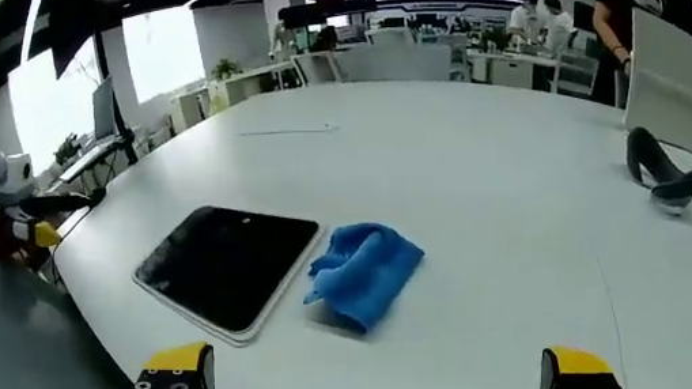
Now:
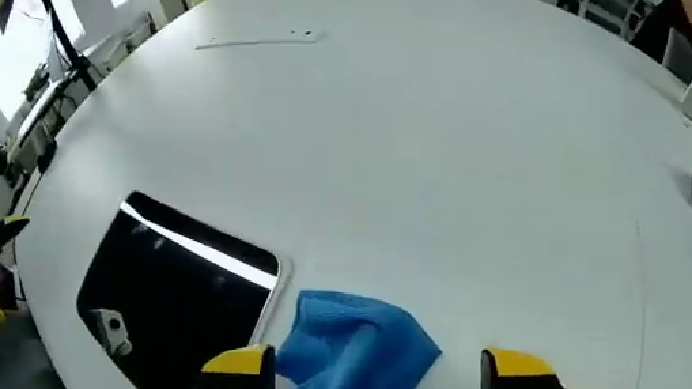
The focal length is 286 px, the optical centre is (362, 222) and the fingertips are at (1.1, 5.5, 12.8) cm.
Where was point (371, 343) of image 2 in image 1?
[378, 242]
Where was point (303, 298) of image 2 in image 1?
[335, 231]
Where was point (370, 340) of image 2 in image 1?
[377, 240]
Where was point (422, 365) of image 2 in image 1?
[412, 260]
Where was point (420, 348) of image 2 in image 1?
[410, 250]
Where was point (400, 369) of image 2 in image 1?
[397, 261]
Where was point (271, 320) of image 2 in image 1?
[311, 253]
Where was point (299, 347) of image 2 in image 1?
[331, 258]
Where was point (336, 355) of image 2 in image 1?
[356, 255]
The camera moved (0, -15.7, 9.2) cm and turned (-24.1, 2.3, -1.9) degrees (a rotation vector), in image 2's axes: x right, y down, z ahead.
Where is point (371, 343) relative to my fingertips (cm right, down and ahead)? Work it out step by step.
Match in image 1: (378, 242)
Lens distortion: small
Without the rotation = (378, 242) rotated by (24.1, -2.3, 1.9) degrees = (368, 118)
Parallax in y = 118 - 343 = -225 px
Pixels from centre = 118 - 222 = -104 px
Depth = (focal length · move down - pixels from centre · move ahead) / parallax = (286 · (-15.7) - (-104) · 9.2) / (-225) = (-4490.2 - (-956.8)) / (-225) = -3533.4 / (-225) = 15.7 cm
Right of the camera ≈ 0.5 cm
Down from the camera ≈ 7.1 cm
Offset = (right, down, depth) - fingertips = (0.5, 7.1, 15.7) - (1.1, 5.5, 12.8) = (-0.6, 1.6, 2.9) cm
Is that point where the fingertips would close? no
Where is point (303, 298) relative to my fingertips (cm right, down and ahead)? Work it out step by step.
Match in image 1: (335, 231)
Lens distortion: small
Without the rotation = (335, 231) rotated by (24.1, -2.3, 1.9) degrees = (322, 103)
Parallax in y = 103 - 298 = -195 px
Pixels from centre = 103 - 222 = -119 px
Depth = (focal length · move down - pixels from centre · move ahead) / parallax = (286 · (-15.7) - (-119) · 9.2) / (-195) = (-4490.2 - (-1094.8)) / (-195) = -3395.4 / (-195) = 17.4 cm
Right of the camera ≈ -3.7 cm
Down from the camera ≈ 4.8 cm
Offset = (right, down, depth) - fingertips = (-3.7, 4.8, 17.4) - (1.1, 5.5, 12.8) = (-4.8, -0.7, 4.6) cm
Is that point where the fingertips would close? no
